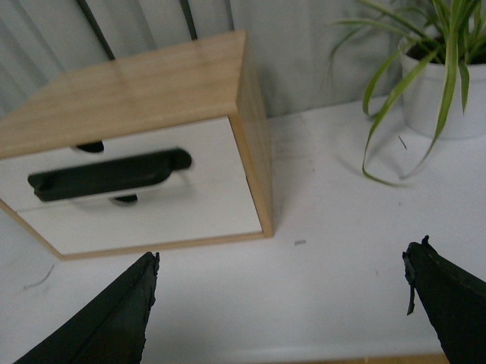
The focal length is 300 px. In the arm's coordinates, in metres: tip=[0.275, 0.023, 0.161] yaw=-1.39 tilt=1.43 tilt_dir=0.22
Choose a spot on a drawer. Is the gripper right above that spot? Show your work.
Drawer: at (204, 139)
Going straight down, the gripper lands: below the image
Offset right in the image ≈ -0.066 m
Offset up in the image ≈ 0.209 m
Image right, in the arm's axes = (cos(yaw), sin(yaw)) = (cos(-1.39), sin(-1.39)) = (0.180, -0.984)
Image up, in the arm's axes = (-sin(yaw), cos(yaw)) = (0.984, 0.180)
Move = offset right · image right + offset up · image up = -0.066 · (0.180, -0.984) + 0.209 · (0.984, 0.180) = (0.194, 0.103) m
New position = tip + move = (0.275, 0.023) + (0.194, 0.103) = (0.469, 0.126) m
Distance to move = √(0.194² + 0.103²) = 0.220 m
Lined up (within 0.02 m)? 0.220 ≥ 0.02, so no
